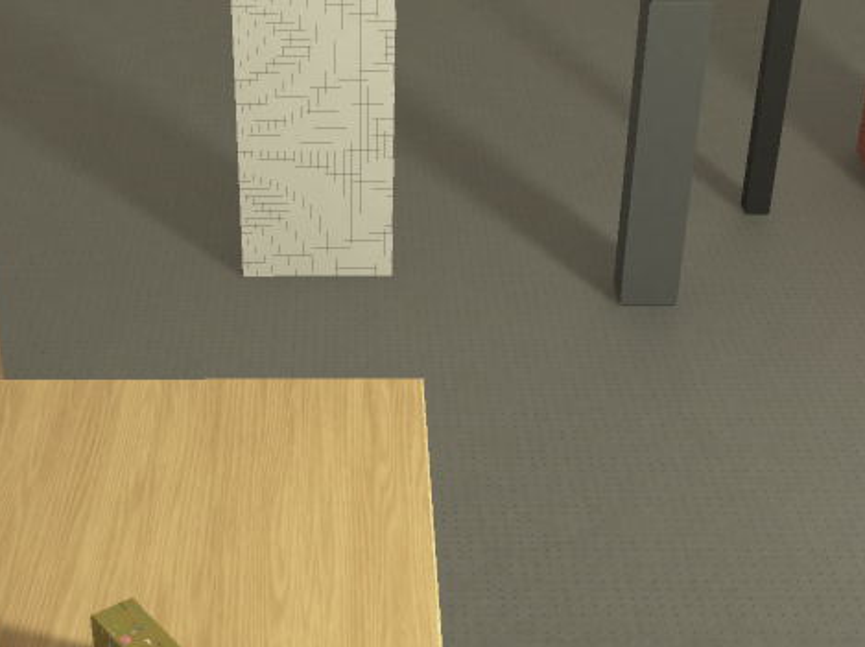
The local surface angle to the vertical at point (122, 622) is 90°.
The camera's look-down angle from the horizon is 30°.
